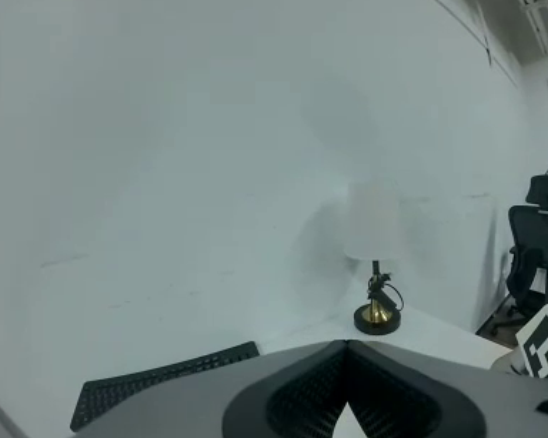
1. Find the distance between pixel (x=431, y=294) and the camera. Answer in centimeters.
~71.3 cm
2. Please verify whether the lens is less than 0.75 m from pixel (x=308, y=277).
yep
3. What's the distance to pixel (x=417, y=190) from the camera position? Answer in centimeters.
~64.5 cm
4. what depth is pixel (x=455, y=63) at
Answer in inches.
~27.6 in
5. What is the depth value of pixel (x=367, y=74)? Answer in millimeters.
~560 mm
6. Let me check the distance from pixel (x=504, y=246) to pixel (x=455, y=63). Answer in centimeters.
~133.8 cm
